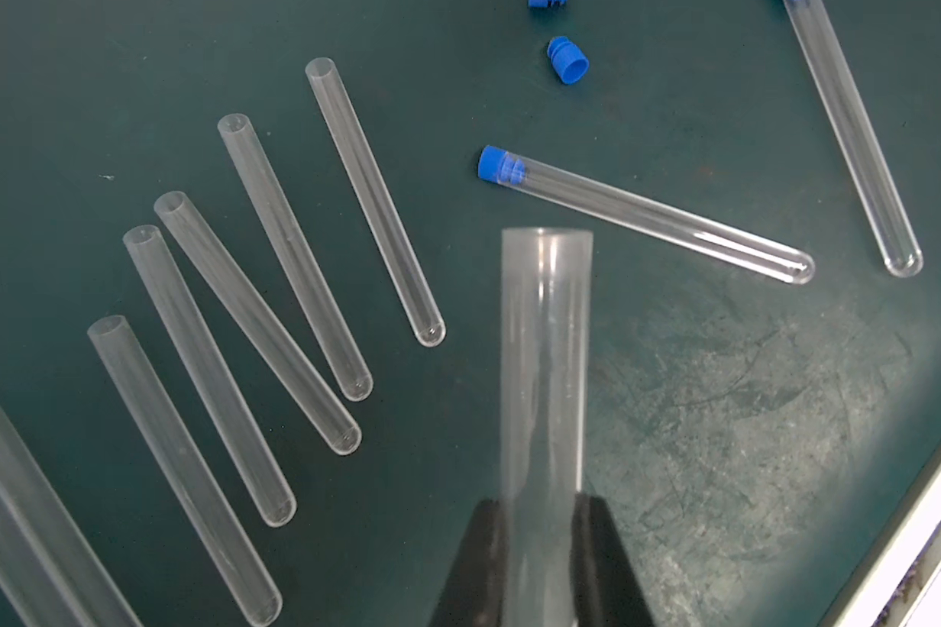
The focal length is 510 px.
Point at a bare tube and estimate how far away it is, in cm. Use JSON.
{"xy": [257, 321], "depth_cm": 24.2}
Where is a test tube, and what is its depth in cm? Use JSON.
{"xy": [405, 273], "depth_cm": 24.3}
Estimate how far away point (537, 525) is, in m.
0.090
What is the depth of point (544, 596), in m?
0.073
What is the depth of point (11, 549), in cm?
22.6
